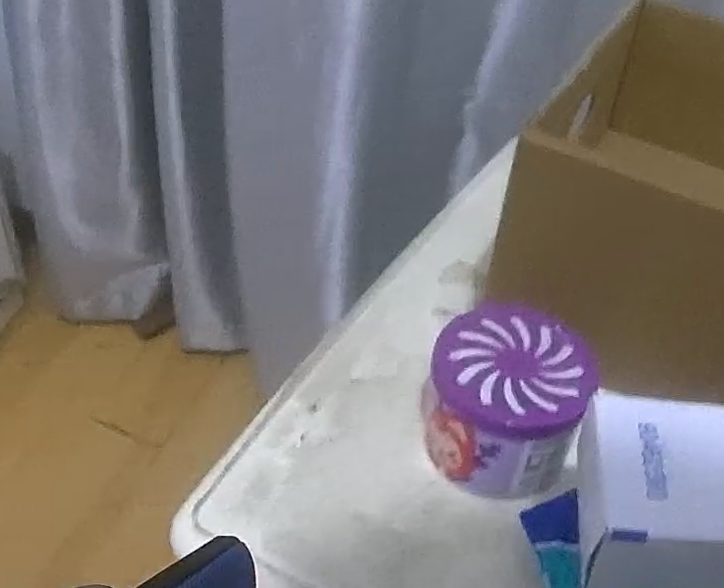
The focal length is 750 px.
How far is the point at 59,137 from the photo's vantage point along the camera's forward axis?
0.944 metres

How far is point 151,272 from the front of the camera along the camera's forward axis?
3.589 ft

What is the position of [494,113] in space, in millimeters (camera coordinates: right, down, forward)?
(128, -184, 728)

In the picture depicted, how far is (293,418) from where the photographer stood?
349 mm

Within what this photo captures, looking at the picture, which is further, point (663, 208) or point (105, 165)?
point (105, 165)

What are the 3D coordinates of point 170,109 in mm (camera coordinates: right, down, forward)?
(-233, -221, 852)

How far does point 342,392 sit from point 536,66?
0.459 m

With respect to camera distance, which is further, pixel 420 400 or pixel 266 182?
pixel 266 182

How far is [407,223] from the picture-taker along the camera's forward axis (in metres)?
0.850

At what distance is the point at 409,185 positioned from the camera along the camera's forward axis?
813mm

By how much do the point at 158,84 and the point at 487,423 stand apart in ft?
2.282

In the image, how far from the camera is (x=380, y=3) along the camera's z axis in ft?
2.142

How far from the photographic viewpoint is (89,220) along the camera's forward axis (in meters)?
1.032

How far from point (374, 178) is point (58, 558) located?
2.218ft

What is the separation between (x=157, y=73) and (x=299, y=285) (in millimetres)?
304

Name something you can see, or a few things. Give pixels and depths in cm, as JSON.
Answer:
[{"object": "can", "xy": [511, 402], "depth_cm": 28.6}]

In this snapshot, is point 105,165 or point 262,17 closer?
point 262,17

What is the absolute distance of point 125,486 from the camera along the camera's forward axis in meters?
1.049
